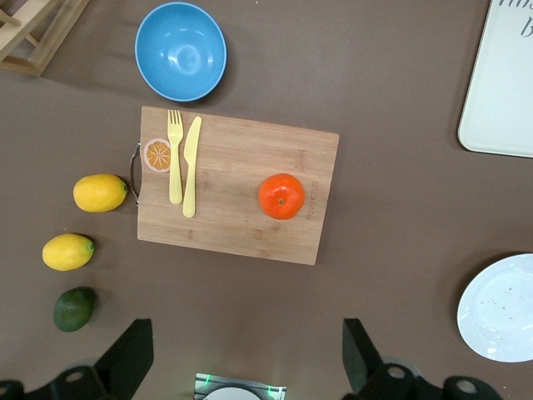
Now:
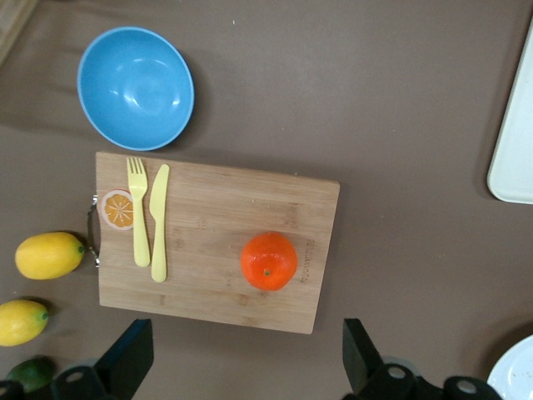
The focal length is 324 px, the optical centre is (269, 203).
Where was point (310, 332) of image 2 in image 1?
[313, 263]
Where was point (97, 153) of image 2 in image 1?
[143, 107]
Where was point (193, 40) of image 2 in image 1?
[224, 16]
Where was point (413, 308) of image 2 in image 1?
[399, 244]
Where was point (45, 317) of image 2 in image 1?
[92, 247]
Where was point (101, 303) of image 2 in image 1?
[138, 238]
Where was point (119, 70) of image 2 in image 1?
[165, 38]
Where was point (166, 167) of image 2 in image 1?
[199, 119]
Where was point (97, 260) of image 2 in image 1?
[137, 200]
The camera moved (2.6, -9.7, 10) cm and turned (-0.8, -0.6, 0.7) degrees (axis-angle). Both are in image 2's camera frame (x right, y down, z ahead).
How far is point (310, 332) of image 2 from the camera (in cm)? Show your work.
Same point in image 1: (313, 263)
Lens distortion: small
Without the rotation = (313, 263) rotated by (0.8, 0.6, -0.7) degrees = (317, 258)
Parallax in y = 258 - 332 = -74 px
Pixels from centre = 258 - 203 = 55 px
Depth = (focal length × move down - pixels from centre × move ahead) / parallax = (324 × (-9.7) - 55 × 10) / (-74) = (-3142.8 - 550) / (-74) = -3692.8 / (-74) = 49.9 cm
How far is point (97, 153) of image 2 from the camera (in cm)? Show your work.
Same point in image 1: (143, 107)
Lens distortion: small
Without the rotation = (143, 107) rotated by (0.8, 0.6, -0.7) degrees = (145, 104)
Parallax in y = 104 - 153 = -49 px
Pixels from centre = 104 - 203 = -99 px
Depth = (focal length × move down - pixels from centre × move ahead) / parallax = (324 × (-9.7) - (-99) × 10) / (-49) = (-3142.8 - (-990)) / (-49) = -2152.8 / (-49) = 43.9 cm
